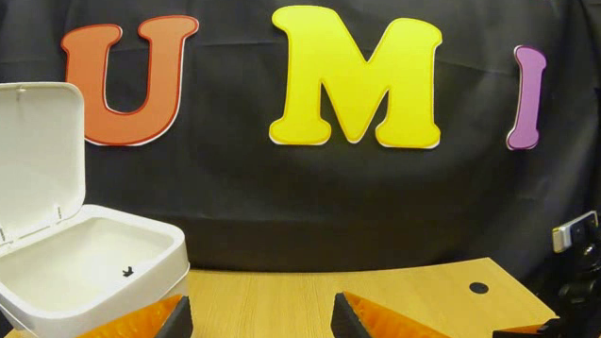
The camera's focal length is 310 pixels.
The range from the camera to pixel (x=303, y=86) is 21 inches.
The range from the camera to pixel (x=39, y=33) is 16 inches.
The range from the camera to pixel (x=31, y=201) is 9 inches.
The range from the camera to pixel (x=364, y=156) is 22 inches.
